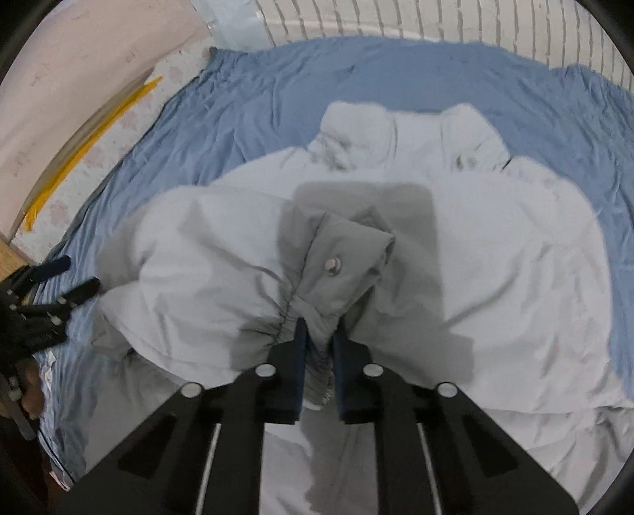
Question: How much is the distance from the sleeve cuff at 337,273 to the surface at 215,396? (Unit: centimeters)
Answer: 8.1

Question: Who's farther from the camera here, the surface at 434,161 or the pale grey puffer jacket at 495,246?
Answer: surface at 434,161

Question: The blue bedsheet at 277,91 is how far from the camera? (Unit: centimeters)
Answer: 46.5

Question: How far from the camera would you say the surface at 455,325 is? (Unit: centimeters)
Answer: 12.2

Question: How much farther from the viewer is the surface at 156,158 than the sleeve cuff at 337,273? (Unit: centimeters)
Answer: 35.0

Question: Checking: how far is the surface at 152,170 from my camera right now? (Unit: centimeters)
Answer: 44.7

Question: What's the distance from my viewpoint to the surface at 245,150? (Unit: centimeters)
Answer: 34.0

